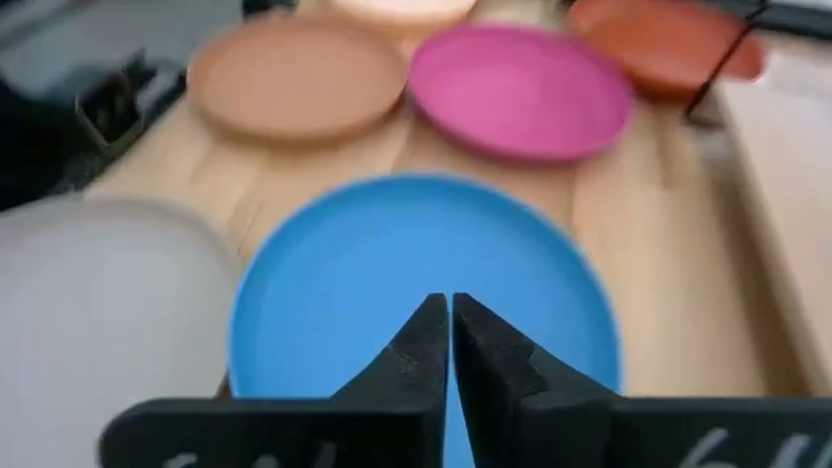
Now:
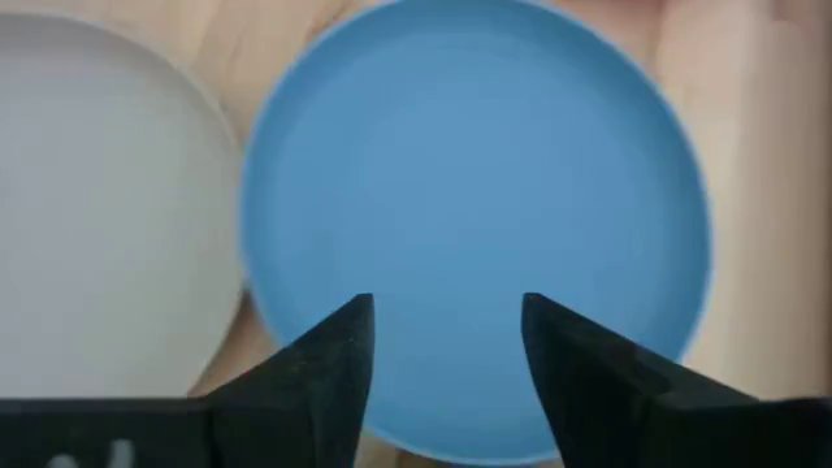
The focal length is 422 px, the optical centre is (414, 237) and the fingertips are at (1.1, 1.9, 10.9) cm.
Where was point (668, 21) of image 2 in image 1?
[578, 194]
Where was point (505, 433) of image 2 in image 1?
out of view
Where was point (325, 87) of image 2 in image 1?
[309, 235]
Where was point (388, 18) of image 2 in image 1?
[358, 192]
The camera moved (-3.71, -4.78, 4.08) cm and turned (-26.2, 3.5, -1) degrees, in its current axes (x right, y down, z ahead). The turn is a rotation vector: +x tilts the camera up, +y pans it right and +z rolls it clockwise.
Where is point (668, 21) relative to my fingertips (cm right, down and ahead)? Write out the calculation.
In image 1: (578, 194)
Lens distortion: small
Corrected for the turn = (578, 194) rotated by (26.2, -3.5, 1) degrees = (576, -20)
Disparity in x = 576 - 668 = -92 px
Pixels from centre = 576 - 414 = 162 px
Depth = (focal length · move right - pixels from centre · move ahead) / disparity = (422 · (-3.71) - 162 · 4.08) / (-92) = (-1565.62 - 660.96) / (-92) = -2226.58 / (-92) = 24.2 cm
Right of the camera ≈ 14.8 cm
Down from the camera ≈ -12.5 cm
From the fingertips = (right, down, depth) - fingertips = (14.8, -12.5, 24.2) - (1.1, 1.9, 10.9) = (13.7, -14.4, 13.3) cm
Would the fingertips close on that exact spot? no
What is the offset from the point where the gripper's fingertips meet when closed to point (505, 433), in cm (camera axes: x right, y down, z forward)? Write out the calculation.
In image 1: out of view, so can't triangulate
Depth by eye ≈ 17.3 cm
Right of the camera = (x - centre x) · depth / focal length = (505 - 414) · 17.3 / 422 = 3.7 cm
Down from the camera = (y - centre y) · depth / focal length = (433 - 237) · 17.3 / 422 = 8.0 cm
From the fingertips = (right, down, depth) - fingertips = (3.7, 8.0, 17.3) - (1.1, 1.9, 10.9) = (2.6, 6.1, 6.4) cm
Would the fingertips close on that exact spot? no
